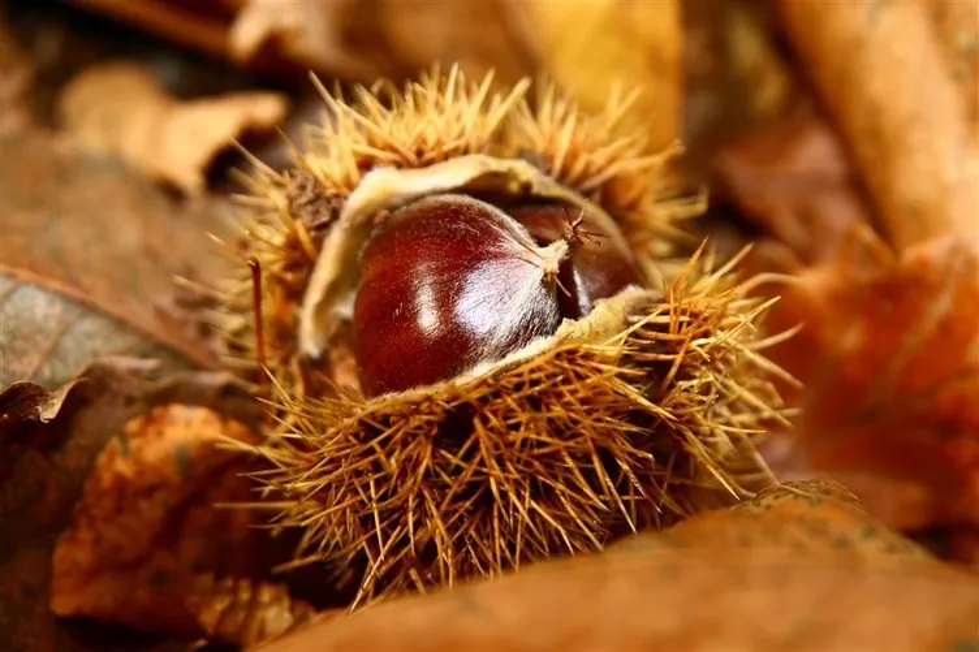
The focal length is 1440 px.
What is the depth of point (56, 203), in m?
0.23
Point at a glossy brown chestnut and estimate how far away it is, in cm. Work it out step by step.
Location: (451, 293)
Opposite edges: (354, 348), (565, 241)
Span in the image = sqrt((565 - 354)^2 + (348 - 241)^2) = 237 px
Actual span: about 3.0 cm
Depth = focal length * actual span / span in the image = 1440 * 3.0 / 237 = 18.2 cm
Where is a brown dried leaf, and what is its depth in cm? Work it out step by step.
Location: (171, 535)
Opposite edges: (132, 421), (210, 634)
Span in the image = sqrt((210 - 132)^2 + (634 - 421)^2) = 227 px
Actual span: about 3.2 cm
Depth = focal length * actual span / span in the image = 1440 * 3.2 / 227 = 20.3 cm
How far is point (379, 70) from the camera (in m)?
0.27
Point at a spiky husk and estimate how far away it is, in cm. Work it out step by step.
Location: (509, 417)
Opposite edges: (232, 249), (763, 467)
Span in the image = sqrt((763 - 232)^2 + (467 - 249)^2) = 574 px
Actual span: about 7.3 cm
Depth = focal length * actual span / span in the image = 1440 * 7.3 / 574 = 18.3 cm
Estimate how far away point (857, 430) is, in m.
0.23
